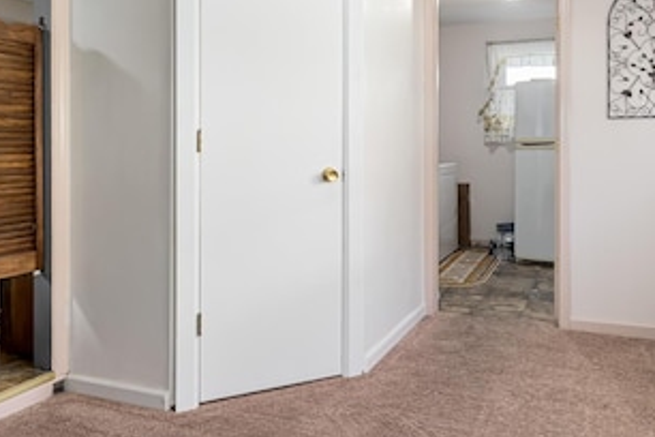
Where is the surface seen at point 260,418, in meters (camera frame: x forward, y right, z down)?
(2.32, -0.23, 0.75)

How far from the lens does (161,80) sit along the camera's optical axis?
2.30 meters

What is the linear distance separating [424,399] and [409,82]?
170 cm

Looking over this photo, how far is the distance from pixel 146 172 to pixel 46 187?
490 millimetres

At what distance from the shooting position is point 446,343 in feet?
9.85

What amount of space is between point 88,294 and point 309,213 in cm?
98

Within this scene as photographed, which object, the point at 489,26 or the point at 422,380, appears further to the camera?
the point at 489,26

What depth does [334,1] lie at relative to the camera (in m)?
2.42

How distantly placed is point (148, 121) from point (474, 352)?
1911mm

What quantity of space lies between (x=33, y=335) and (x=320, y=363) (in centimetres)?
128

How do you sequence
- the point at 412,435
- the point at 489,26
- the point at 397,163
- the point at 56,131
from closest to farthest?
the point at 412,435
the point at 56,131
the point at 397,163
the point at 489,26

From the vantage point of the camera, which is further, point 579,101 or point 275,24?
point 579,101

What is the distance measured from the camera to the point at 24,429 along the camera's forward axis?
2.37 meters

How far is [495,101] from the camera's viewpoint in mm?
5354

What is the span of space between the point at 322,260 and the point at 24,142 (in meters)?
1.35

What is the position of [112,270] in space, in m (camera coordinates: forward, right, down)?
(2.52, -0.87, 0.19)

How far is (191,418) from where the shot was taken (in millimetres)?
2366

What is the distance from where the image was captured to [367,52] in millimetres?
2571

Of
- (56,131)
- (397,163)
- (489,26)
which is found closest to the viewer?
(56,131)

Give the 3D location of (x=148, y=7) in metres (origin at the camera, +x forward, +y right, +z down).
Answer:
(2.29, -0.71, -0.88)

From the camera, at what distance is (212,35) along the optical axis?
2271 millimetres

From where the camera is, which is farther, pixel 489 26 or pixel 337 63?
pixel 489 26

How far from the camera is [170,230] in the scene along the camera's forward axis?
7.73 feet
